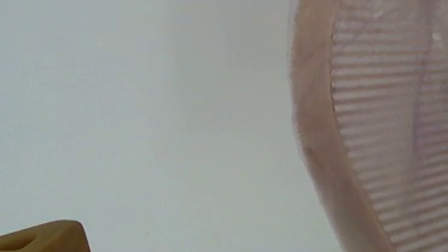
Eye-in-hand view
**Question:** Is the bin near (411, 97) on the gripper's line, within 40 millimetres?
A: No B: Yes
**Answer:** A

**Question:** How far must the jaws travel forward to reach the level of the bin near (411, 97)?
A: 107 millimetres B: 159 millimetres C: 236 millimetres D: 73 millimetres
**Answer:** B

